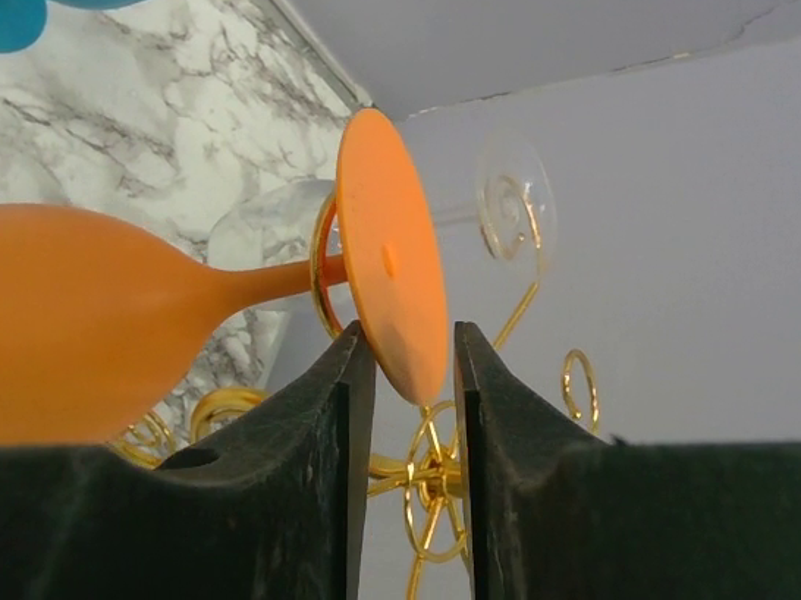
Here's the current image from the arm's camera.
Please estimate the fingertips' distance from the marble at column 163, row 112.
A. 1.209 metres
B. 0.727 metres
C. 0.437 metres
C.
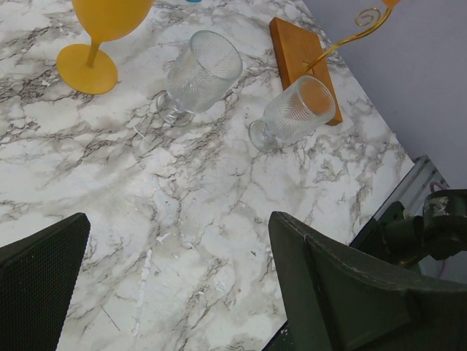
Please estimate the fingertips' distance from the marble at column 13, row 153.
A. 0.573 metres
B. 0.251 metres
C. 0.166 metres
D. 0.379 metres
B.
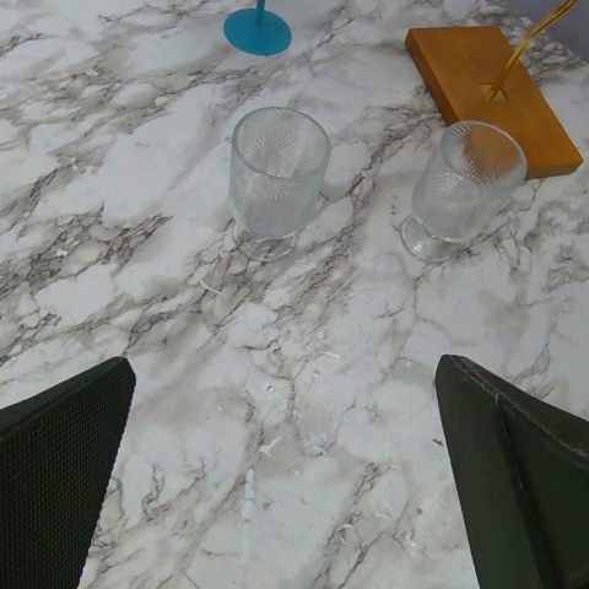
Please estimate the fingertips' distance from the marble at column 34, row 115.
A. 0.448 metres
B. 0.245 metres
A.
